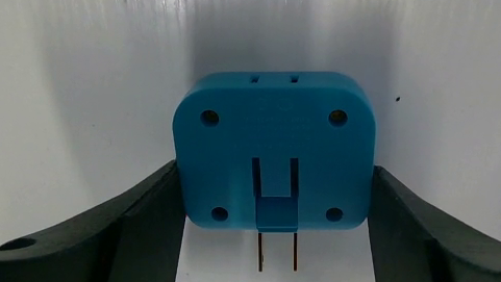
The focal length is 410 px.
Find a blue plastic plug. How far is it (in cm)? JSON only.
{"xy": [275, 147], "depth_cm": 12.9}
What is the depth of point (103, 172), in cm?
15.4
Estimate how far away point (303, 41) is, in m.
0.134
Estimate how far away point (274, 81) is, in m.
0.127
